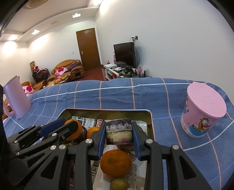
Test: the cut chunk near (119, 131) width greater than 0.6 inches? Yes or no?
Yes.
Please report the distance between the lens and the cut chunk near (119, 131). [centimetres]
About 9.5 centimetres from the camera.
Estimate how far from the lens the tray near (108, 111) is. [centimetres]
It's 18.1 centimetres away.
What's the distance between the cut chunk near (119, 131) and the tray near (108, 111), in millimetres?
I get 90 millimetres.
